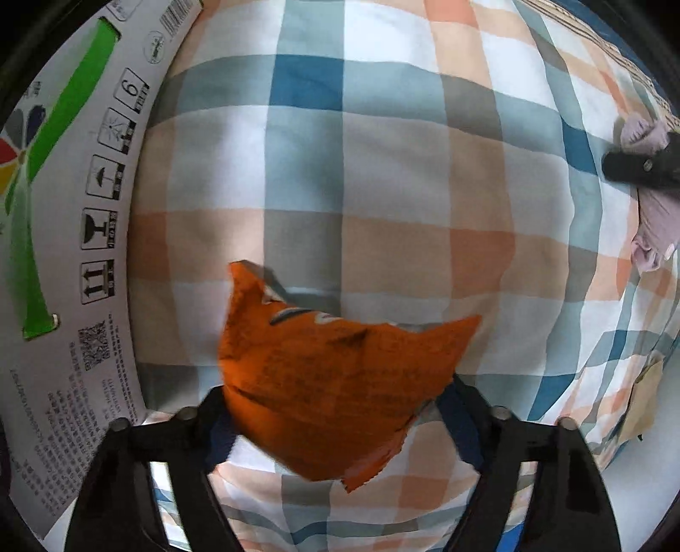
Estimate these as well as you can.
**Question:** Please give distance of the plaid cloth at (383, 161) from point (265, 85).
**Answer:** about 5.9 centimetres

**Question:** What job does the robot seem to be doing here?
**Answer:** Picking up and moving a packet

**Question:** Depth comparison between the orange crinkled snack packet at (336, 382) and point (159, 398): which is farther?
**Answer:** point (159, 398)

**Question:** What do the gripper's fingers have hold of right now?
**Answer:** The gripper is holding a crinkled orange packet.

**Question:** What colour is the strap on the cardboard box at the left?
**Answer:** The strap on the box is green.

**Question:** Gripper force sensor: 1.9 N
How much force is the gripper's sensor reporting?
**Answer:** The gripper's force sensor reads 1.9 N.

